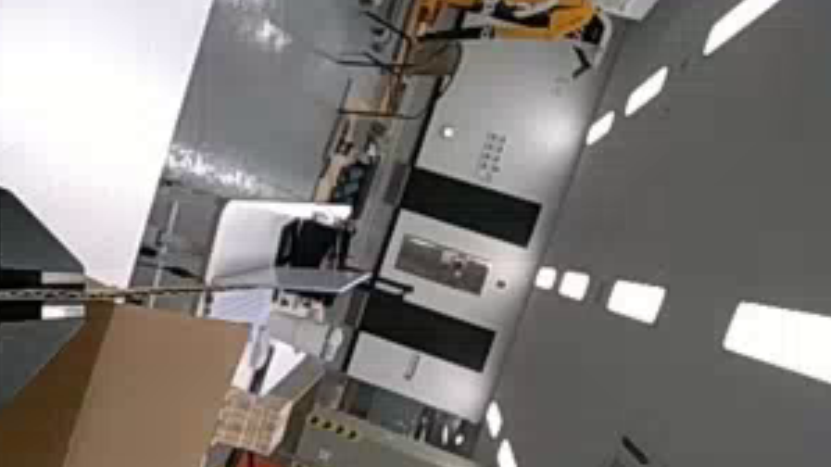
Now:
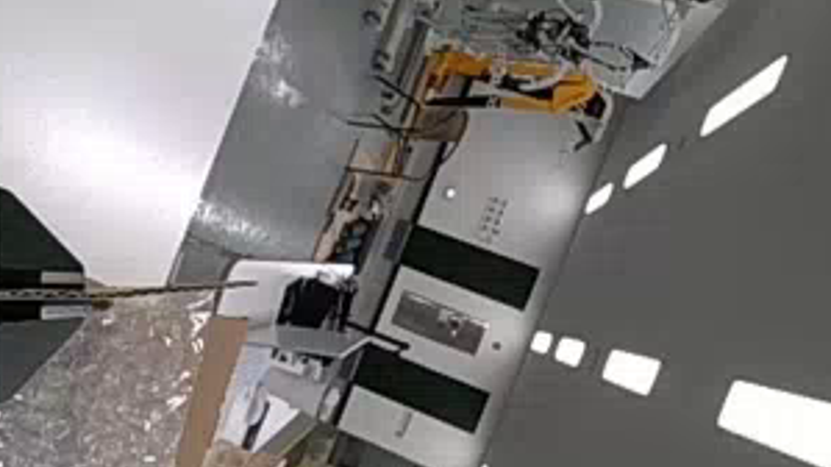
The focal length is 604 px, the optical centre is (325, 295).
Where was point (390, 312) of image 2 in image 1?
[393, 257]
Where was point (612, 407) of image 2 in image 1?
[617, 338]
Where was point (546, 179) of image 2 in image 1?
[545, 111]
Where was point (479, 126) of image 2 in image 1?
[474, 58]
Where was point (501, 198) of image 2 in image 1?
[500, 134]
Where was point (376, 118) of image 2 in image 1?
[367, 55]
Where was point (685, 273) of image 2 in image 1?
[689, 199]
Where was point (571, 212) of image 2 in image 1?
[571, 144]
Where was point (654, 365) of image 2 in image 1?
[659, 293]
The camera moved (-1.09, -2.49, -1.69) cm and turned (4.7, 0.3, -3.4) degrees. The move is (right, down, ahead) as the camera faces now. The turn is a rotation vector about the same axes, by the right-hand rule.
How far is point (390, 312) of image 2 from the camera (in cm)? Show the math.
Same point in image 1: (393, 257)
Lens distortion: small
Without the rotation = (393, 257) rotated by (-4.7, -0.3, 3.4) degrees = (390, 311)
Disparity in y = 311 - 312 = -1 px, too small to triangulate
Depth ≈ 1075.6 cm
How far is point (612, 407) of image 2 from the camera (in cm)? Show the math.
Same point in image 1: (617, 338)
Lens distortion: small
Without the rotation = (617, 338) rotated by (-4.7, -0.3, 3.4) degrees = (612, 405)
Disparity in y = 405 - 407 = -2 px, too small to triangulate
Depth ≈ 520.2 cm
